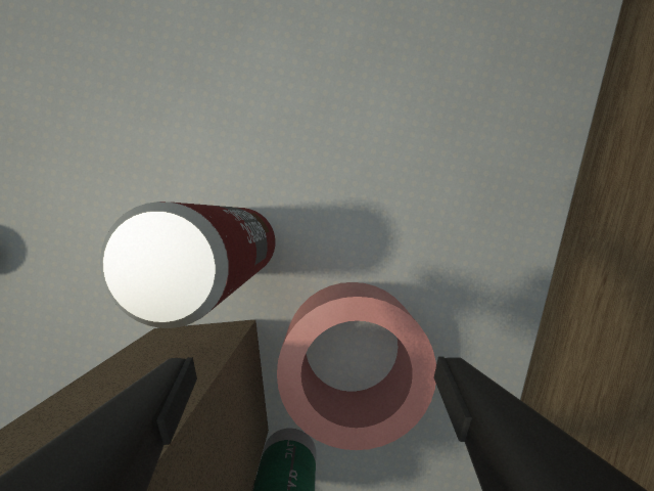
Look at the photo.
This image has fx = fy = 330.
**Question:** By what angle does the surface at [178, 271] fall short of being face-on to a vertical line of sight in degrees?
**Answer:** 0 deg

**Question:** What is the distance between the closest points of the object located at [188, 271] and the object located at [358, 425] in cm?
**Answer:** 4.3 cm

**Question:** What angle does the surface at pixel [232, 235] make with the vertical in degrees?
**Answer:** 0 deg

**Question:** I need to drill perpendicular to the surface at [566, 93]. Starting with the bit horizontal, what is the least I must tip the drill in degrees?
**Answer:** 90 deg

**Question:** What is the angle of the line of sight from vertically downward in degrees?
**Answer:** 5 deg

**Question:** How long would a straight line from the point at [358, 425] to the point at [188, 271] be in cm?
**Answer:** 17.1 cm

